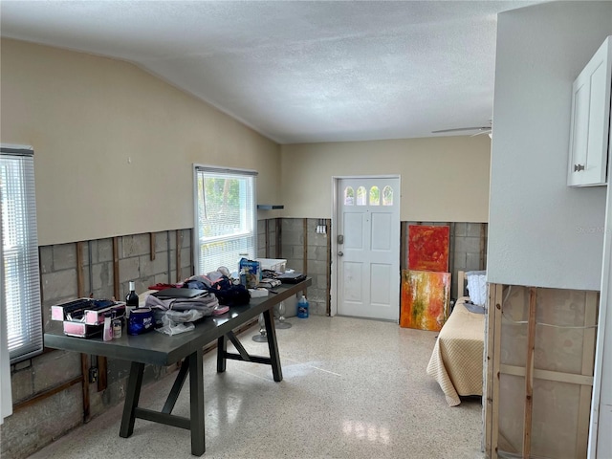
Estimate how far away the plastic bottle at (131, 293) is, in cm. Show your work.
Edge pixels: (132, 280), (132, 307)
Physical size ≈ 16.8 cm
Apparent size = 307 - 280 = 27 px
Focal length ≈ 410 px
Depth = focal length · physical size / apparent size = 410 · 16.8 / 27 = 255.1 cm
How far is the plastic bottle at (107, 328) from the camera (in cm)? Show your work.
Edge pixels: (107, 313), (107, 341)
Physical size ≈ 15.3 cm
Apparent size = 341 - 313 = 28 px
Depth = focal length · physical size / apparent size = 410 · 15.3 / 28 = 224.0 cm
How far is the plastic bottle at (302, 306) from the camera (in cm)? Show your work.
Edge pixels: (302, 295), (302, 318)
Physical size ≈ 32.5 cm
Apparent size = 318 - 295 = 23 px
Depth = focal length · physical size / apparent size = 410 · 32.5 / 23 = 579.3 cm
